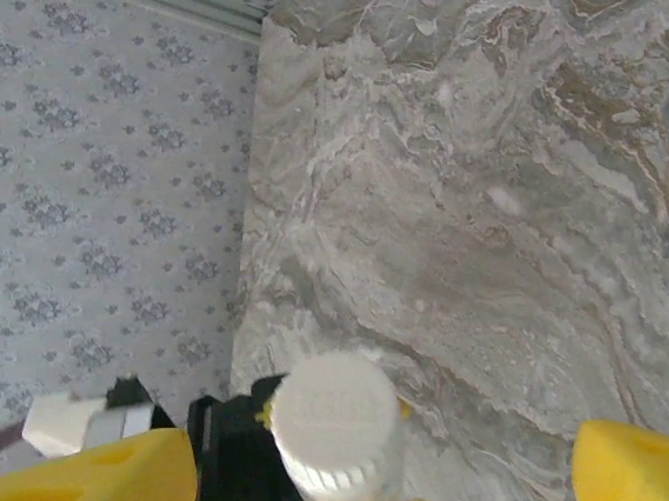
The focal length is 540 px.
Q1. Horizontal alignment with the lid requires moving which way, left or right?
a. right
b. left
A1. b

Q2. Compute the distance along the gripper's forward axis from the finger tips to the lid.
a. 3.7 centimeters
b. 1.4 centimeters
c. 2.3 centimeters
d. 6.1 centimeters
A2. d

